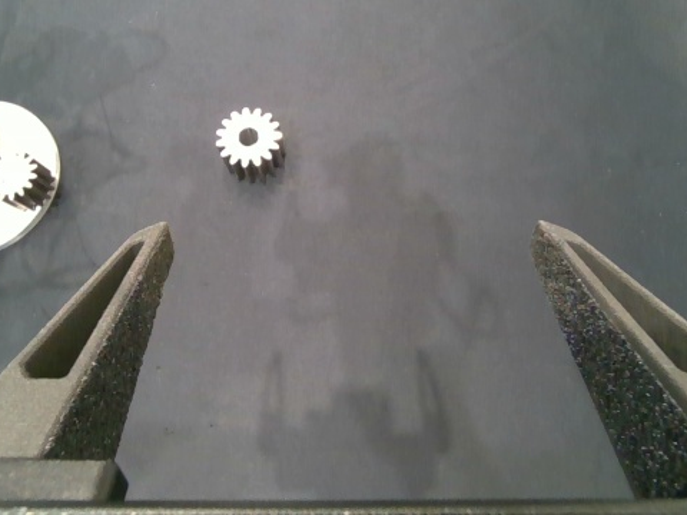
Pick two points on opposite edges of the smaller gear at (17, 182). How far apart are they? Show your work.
Actual size ≈ 4.0 cm
Edges: (9, 202), (29, 156)
Apparent size = √((29 − 9)² + (202 − 156)²) = 50 px
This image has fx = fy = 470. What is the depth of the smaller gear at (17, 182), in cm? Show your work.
Distance = focal length × actual size ÷ apparent size = 470 × 4.0 ÷ 50 = 37.6 cm
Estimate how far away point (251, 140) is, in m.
0.368
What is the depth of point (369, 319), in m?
0.348
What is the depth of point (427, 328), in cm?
34.4
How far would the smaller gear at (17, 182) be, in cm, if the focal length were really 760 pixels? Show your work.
Distance = focal length × actual size ÷ apparent size = 760 × 4.0 ÷ 50 = 60.8 cm
